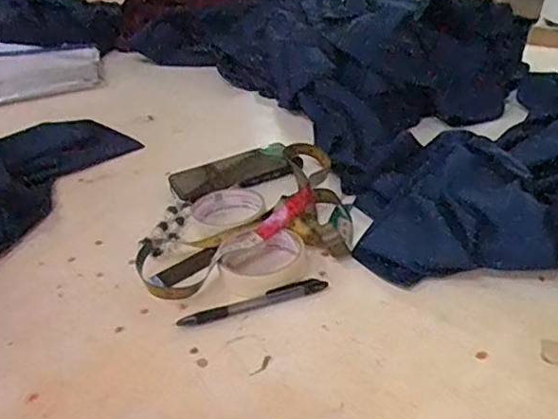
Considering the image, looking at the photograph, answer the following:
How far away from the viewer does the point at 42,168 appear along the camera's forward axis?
789mm

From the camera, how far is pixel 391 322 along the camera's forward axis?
496mm

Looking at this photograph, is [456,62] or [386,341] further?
[456,62]

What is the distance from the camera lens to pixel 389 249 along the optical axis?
0.57 metres

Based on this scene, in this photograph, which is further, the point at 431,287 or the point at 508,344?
the point at 431,287

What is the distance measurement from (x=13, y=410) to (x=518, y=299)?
1.385ft

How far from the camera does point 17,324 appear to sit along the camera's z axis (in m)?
0.54

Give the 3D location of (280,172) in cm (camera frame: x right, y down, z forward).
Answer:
(0.2, -4.7, 73.1)

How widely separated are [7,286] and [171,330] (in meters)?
0.20

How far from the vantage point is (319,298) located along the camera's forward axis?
529mm

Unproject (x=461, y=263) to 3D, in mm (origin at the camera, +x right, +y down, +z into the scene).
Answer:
(169, 49, 542)

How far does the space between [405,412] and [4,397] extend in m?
0.31

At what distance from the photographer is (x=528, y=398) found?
1.356 feet

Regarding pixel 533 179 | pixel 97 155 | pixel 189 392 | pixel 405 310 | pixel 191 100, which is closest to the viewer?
pixel 189 392

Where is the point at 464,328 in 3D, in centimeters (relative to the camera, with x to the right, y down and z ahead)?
(15.2, 9.8, 48.1)

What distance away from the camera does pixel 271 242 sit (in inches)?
23.78

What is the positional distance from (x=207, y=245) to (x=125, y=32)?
2.883 ft

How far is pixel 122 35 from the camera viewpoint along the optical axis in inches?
51.89

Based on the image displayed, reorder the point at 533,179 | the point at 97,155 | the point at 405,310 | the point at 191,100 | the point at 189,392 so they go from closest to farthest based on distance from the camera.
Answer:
the point at 189,392
the point at 405,310
the point at 533,179
the point at 97,155
the point at 191,100

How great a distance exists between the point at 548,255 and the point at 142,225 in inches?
16.49

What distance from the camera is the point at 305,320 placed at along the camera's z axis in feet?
1.65

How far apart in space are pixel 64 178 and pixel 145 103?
27.3 centimetres

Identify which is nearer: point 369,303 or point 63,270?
point 369,303
